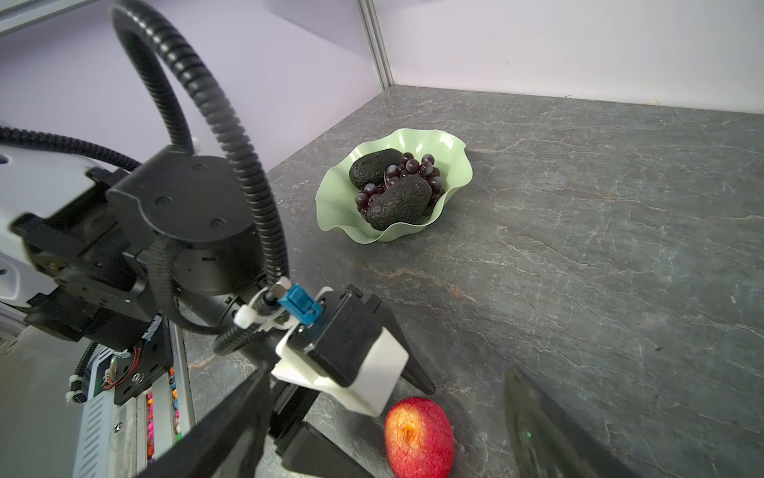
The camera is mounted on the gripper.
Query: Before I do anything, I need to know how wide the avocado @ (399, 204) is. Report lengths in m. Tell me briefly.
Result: About 0.050 metres across.
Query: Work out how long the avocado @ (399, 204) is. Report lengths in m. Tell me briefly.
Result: It measures roughly 0.084 metres.
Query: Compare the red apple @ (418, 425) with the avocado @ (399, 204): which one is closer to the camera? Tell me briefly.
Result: The red apple sits closer.
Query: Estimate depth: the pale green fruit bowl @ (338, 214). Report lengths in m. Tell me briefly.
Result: I'd estimate 0.389 metres.
